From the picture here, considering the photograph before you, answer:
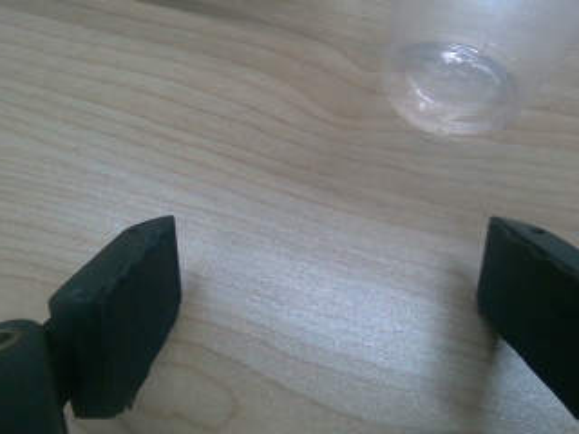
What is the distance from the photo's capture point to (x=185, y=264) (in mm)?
109

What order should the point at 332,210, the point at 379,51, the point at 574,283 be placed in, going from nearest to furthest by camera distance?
the point at 574,283, the point at 332,210, the point at 379,51

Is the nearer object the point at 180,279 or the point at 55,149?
the point at 180,279

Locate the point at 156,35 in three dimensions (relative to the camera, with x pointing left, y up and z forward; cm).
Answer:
(5.3, 7.2, 15.6)

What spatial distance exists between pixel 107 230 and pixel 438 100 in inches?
4.48

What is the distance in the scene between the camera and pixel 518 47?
11.1 cm

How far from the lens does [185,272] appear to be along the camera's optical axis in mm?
108

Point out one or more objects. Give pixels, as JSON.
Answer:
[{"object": "small clear plastic cup", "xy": [469, 69]}]

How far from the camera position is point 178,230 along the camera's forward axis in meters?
0.114

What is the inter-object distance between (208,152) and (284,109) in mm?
31

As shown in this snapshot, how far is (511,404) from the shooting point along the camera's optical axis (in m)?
0.091

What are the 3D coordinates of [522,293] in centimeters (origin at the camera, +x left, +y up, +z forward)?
(-4.5, -1.5, 7.5)

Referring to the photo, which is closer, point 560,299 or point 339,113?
point 560,299

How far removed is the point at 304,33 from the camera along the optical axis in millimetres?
155

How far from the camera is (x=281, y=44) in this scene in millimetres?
152

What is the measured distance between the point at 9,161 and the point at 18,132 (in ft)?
0.040

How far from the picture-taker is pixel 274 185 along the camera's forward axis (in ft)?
0.397

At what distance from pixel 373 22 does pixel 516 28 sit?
65mm
